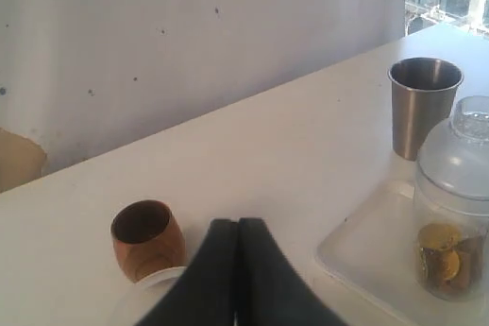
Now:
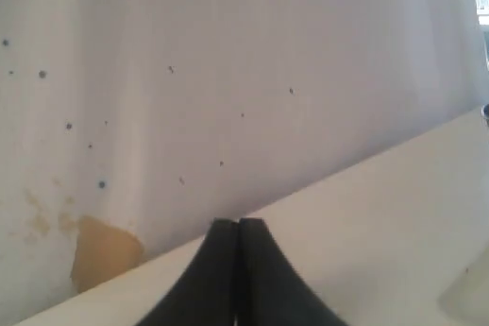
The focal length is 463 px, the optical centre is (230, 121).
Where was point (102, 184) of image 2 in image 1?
[2, 91]
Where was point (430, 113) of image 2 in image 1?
[345, 44]
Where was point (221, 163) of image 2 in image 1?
[135, 78]
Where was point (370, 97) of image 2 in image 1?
[292, 24]
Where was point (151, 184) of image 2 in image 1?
[58, 94]
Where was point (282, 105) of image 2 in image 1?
[205, 24]
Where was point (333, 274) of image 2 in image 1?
[231, 207]
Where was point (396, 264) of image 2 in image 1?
[288, 203]
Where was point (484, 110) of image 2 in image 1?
[391, 69]
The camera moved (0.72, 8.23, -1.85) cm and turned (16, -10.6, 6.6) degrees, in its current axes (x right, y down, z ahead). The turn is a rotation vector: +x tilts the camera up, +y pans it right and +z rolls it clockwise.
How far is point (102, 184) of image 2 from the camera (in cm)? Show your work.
In image 1: (2, 91)
Lens distortion: small
With the camera's turn undone = (2, 91) rotated by (-16, 10.6, -6.6) degrees = (102, 240)
Disparity in y = 240 − 184 = 56 px
Pixels from centre = 240 − 121 = 119 px
Depth = (focal length × move down − pixels from centre × move ahead) ÷ disparity = (463 × 8.23 − 119 × (-1.85)) ÷ 56 = (3810.49 − (-220.15)) ÷ 56 = 4030.64 ÷ 56 = 72.0 cm
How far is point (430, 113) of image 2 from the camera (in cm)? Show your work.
In image 1: (345, 44)
Lens distortion: small
With the camera's turn undone = (345, 44) rotated by (-16, 10.6, -6.6) degrees = (437, 155)
Disparity in y = 155 − 113 = 42 px
Pixels from centre = 155 − 121 = 34 px
Depth = (focal length × move down − pixels from centre × move ahead) ÷ disparity = (463 × 8.23 − 34 × (-1.85)) ÷ 42 = (3810.49 − (-62.9)) ÷ 42 = 3873.39 ÷ 42 = 92.2 cm
